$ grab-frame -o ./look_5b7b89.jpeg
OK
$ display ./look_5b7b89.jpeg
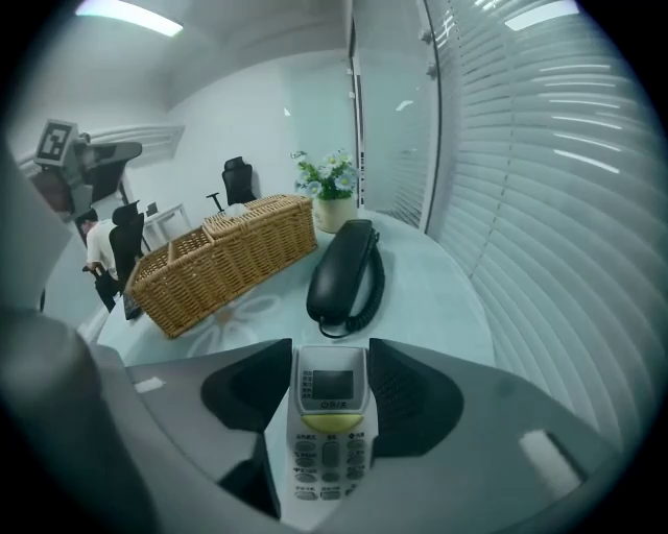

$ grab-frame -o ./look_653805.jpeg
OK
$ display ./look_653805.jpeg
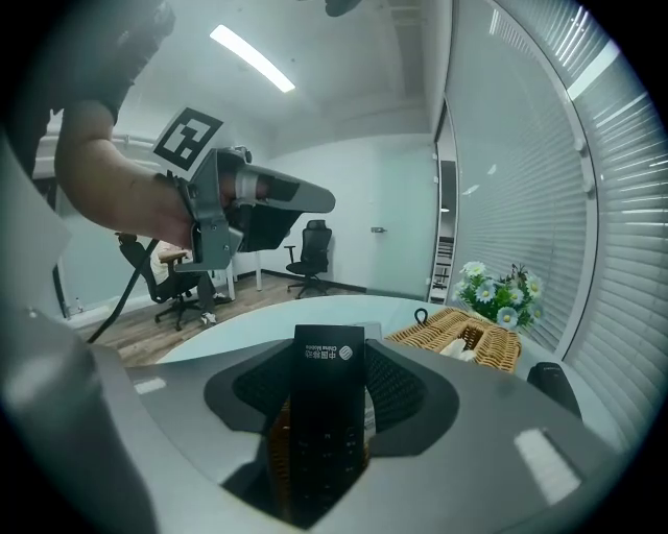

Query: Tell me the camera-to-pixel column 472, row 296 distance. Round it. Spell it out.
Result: Twenty-four centimetres.
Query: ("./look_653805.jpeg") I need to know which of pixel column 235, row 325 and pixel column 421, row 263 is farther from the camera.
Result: Pixel column 421, row 263.
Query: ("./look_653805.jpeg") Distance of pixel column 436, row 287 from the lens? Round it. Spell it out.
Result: Two hundred nineteen centimetres.
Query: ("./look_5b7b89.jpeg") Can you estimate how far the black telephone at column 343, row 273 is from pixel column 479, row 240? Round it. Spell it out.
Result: Twenty-six centimetres.
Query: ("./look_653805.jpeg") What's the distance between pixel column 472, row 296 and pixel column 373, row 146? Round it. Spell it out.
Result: Two hundred sixty-two centimetres.
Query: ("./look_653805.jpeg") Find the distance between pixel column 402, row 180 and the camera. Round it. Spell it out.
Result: One hundred ninety-seven centimetres.
